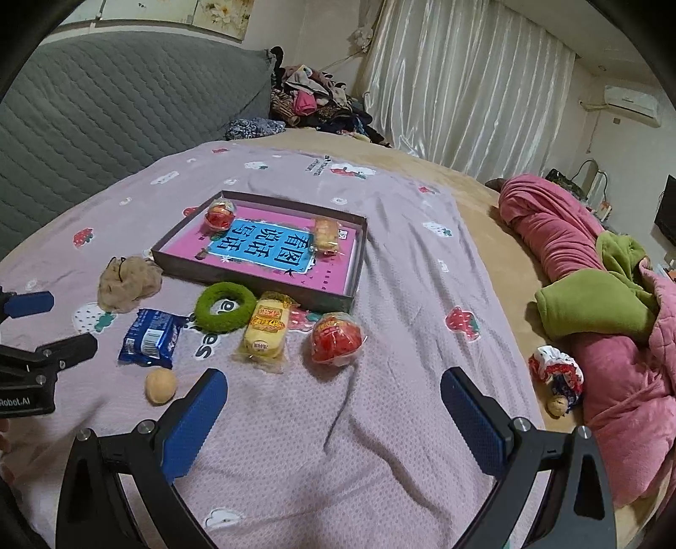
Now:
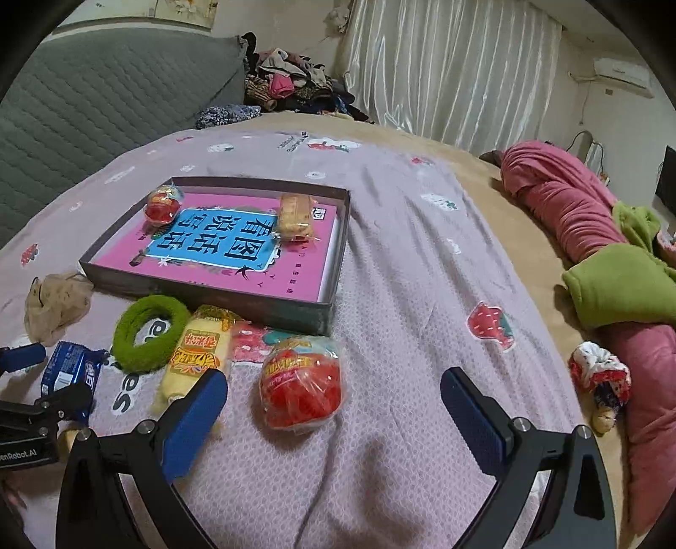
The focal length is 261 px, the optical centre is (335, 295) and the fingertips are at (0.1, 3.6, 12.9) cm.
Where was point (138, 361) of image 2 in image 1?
[219, 324]
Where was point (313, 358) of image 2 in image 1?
[345, 322]
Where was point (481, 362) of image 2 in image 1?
[451, 345]
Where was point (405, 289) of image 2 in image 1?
[402, 294]
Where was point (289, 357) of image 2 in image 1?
[333, 320]
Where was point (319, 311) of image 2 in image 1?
[344, 301]
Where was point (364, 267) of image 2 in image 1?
[374, 276]
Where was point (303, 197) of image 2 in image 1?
[332, 221]
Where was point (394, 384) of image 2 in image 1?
[390, 348]
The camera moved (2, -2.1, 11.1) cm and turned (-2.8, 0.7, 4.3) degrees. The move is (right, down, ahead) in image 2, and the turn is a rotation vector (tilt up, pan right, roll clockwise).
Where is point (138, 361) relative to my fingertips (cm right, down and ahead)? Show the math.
Match in image 1: (219, 324)
Lens distortion: too large to triangulate
Depth by eye ≈ 14.5 cm
Right of the camera ≈ -14.4 cm
Down from the camera ≈ 4.8 cm
Offset = (right, down, depth) - fingertips = (-14.4, 4.8, 14.5) - (0.1, 3.6, 12.9) = (-14.5, 1.2, 1.6) cm
Is that point where the fingertips would close? no
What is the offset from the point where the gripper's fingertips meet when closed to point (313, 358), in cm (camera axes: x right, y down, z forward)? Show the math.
Match in image 1: (345, 322)
Lens distortion: small
With the camera's turn undone = (345, 322) rotated by (2.8, -0.7, -4.3) degrees = (343, 308)
Disparity in y = 308 - 358 = -50 px
Pixels from centre = 308 - 295 = 13 px
Depth = (focal length × move down - pixels from centre × move ahead) / disparity = (261 × (-2.1) - 13 × 11.1) / (-50) = (-548.1 - 144.3) / (-50) = -692.4 / (-50) = 13.8 cm
Right of the camera = (x - centre x) × depth / focal length = (313 - 335) × 13.8 / 261 = -1.2 cm
Down from the camera = (y - centre y) × depth / focal length = (358 - 295) × 13.8 / 261 = 3.3 cm
Offset = (right, down, depth) - fingertips = (-1.2, 3.3, 13.8) - (0.1, 3.6, 12.9) = (-1.3, -0.3, 0.9) cm
Is that point where the fingertips would close? maybe
